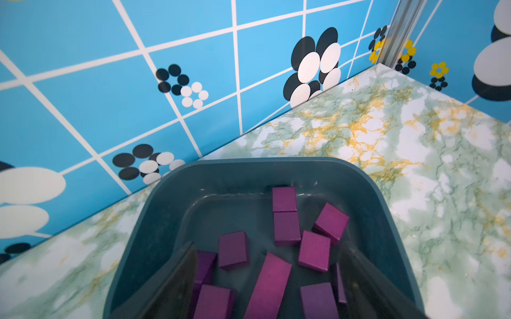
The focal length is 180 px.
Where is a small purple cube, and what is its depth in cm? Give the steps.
Location: (330, 224)
Edges: (324, 235), (339, 210)
Size in the image = √((339 − 324)² + (235 − 210)²) = 29 px
Actual size ≈ 3.2 cm
Distance = focal length × actual size / size in the image = 180 × 3.2 / 29 = 19.9 cm
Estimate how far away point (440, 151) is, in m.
0.281
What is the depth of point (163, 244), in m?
0.199
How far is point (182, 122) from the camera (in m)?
0.265
